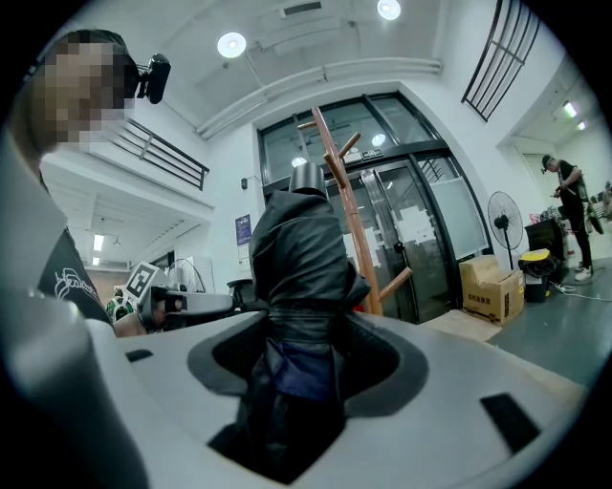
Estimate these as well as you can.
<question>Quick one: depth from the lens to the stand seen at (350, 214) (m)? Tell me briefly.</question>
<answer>That's 0.3m.</answer>
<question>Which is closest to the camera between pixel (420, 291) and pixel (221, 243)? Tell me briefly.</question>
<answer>Pixel (420, 291) is nearer.</answer>
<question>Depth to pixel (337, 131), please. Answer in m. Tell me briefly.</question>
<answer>Maybe 2.3m.</answer>
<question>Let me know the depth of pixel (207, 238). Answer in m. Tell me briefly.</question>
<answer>2.3m from the camera.</answer>
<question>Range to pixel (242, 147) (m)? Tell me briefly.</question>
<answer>Depth: 2.4m.</answer>
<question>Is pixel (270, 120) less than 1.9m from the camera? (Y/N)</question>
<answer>N</answer>
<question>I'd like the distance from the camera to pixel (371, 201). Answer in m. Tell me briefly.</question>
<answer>Looks like 1.9m.</answer>
